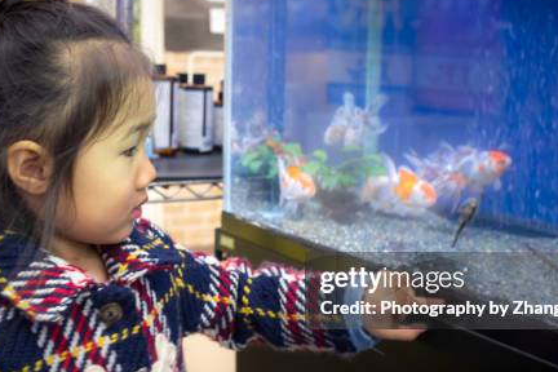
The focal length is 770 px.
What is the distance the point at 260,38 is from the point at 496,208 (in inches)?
26.8

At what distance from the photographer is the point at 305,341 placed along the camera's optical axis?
3.31ft

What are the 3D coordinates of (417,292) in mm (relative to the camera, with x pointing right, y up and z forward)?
(187, -144, 1057)

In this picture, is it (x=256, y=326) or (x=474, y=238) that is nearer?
(x=256, y=326)

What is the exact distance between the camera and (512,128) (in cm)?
124

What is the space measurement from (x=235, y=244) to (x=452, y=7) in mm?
649

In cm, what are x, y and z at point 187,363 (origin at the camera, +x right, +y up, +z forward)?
(-33, -63, 274)

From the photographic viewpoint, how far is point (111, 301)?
0.87 meters

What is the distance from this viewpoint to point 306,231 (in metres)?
1.47

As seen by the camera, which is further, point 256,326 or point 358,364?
point 358,364

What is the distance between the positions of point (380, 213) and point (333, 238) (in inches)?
4.1

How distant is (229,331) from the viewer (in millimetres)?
1033

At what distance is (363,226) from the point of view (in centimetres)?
141

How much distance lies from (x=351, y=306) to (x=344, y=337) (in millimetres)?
41

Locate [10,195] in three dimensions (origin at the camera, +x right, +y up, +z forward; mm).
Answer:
(-314, -11, 890)

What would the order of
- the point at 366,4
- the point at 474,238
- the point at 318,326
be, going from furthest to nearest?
the point at 366,4 → the point at 474,238 → the point at 318,326

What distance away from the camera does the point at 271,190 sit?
1634 millimetres

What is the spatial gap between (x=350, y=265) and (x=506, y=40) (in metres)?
0.43

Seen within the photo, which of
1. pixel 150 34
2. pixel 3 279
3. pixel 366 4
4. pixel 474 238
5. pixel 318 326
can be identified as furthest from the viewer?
pixel 150 34

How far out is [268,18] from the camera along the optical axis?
1678mm

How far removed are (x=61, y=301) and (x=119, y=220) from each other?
0.11 metres

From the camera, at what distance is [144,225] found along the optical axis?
1.02 meters

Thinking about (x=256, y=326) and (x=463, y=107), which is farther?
(x=463, y=107)
